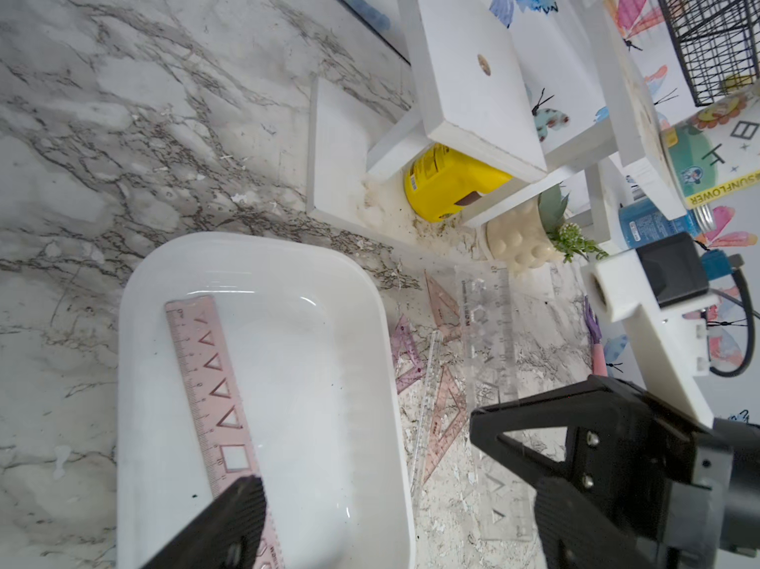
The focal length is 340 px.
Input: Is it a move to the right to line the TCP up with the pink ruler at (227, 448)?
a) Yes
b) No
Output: b
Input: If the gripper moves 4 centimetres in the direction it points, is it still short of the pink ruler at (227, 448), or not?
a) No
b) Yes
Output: b
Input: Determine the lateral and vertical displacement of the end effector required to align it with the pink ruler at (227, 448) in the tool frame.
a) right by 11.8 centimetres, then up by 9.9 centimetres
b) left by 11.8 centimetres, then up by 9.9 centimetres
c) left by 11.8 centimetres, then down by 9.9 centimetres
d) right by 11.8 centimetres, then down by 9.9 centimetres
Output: c
